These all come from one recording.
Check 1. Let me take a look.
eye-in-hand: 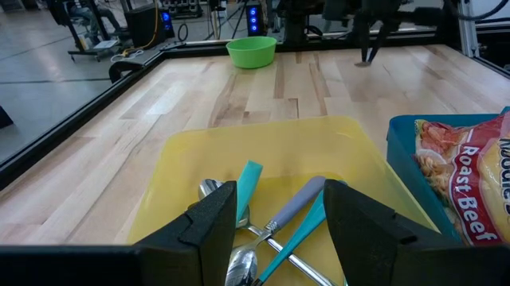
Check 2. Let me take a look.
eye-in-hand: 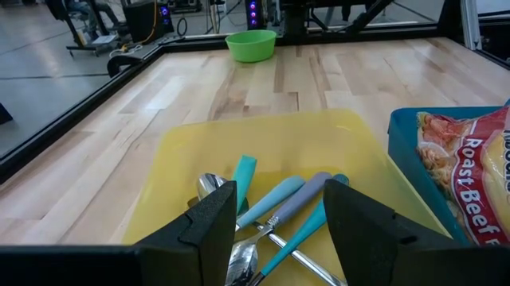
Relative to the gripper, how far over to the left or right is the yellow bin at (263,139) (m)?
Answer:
0.005 left
